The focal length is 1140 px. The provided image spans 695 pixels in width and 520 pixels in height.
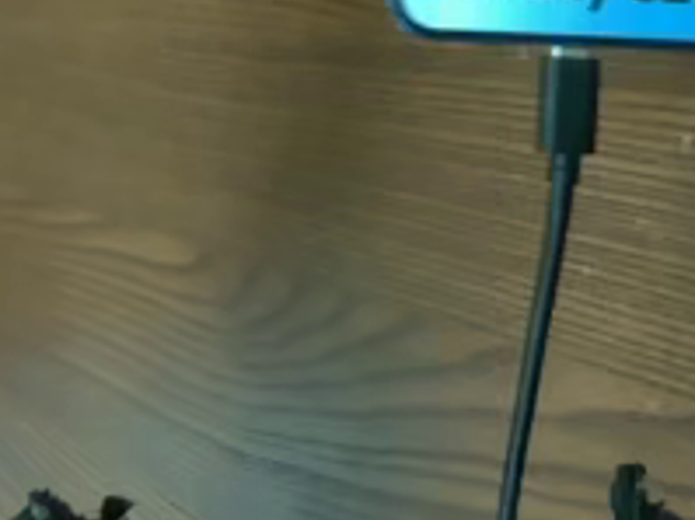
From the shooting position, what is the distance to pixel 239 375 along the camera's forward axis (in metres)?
0.483

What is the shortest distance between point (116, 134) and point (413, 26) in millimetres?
352

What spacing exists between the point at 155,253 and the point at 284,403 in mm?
112

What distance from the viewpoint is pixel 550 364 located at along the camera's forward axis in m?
0.348

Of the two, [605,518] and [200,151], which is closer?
[605,518]

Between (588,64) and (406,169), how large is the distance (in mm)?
164

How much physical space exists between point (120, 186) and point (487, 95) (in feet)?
0.813

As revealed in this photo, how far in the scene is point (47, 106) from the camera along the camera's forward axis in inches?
24.05

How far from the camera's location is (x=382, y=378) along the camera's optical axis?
0.411 m

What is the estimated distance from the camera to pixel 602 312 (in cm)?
33.1

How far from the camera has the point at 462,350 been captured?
378 millimetres

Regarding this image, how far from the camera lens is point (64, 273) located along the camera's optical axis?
0.607 meters

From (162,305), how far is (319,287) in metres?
0.121

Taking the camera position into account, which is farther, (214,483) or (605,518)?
(214,483)

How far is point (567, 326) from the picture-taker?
34.2 centimetres

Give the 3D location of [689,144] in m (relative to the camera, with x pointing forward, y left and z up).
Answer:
(0.303, -0.093, 0.031)

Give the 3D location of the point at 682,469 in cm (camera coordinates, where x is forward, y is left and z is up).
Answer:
(31.4, -9.2, -5.7)

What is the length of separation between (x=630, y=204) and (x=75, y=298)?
35.7 cm

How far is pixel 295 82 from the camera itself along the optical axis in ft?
1.435

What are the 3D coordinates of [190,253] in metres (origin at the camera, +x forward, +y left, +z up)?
(0.507, 0.069, 0.004)
